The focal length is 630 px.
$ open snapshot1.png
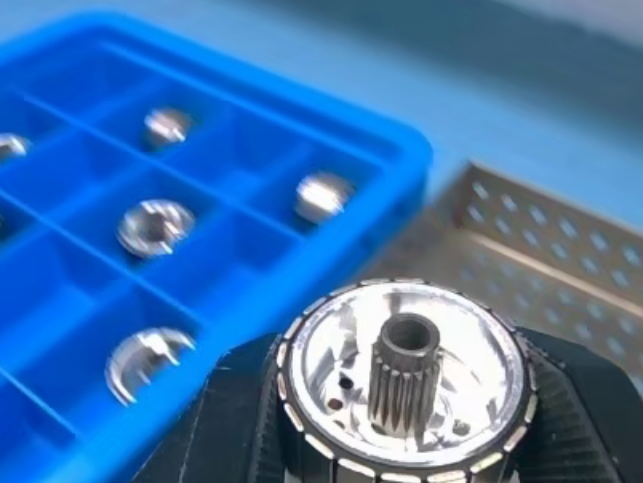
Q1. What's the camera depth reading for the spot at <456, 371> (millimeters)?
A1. 83 millimetres

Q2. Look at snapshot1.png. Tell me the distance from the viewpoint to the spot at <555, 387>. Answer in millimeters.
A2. 74 millimetres

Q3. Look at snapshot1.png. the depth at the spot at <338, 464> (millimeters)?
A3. 72 millimetres

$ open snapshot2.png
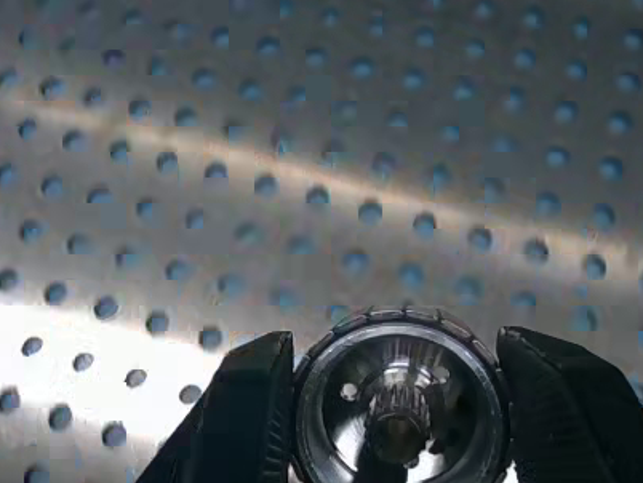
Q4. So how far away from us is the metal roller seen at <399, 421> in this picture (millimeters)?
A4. 89 millimetres

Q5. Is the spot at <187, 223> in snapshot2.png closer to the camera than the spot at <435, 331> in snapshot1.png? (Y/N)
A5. N

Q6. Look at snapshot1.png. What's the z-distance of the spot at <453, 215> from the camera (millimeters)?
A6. 329 millimetres

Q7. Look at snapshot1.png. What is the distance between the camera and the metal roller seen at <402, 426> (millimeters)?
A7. 78 millimetres

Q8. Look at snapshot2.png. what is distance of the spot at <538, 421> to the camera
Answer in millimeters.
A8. 82 millimetres

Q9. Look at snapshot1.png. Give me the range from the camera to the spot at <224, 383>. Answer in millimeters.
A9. 77 millimetres

